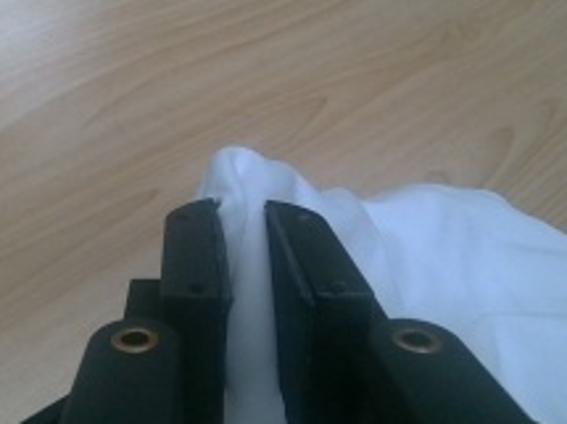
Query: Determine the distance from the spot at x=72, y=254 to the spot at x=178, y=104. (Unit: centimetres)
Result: approximately 9.0 cm
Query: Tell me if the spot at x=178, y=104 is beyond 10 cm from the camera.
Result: yes
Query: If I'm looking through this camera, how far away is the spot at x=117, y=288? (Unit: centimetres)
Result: approximately 21.1 cm
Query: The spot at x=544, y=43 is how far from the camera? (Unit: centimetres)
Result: approximately 34.0 cm
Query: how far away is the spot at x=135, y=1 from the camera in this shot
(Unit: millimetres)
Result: approximately 296 mm
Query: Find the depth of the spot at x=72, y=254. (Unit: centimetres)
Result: approximately 21.4 cm
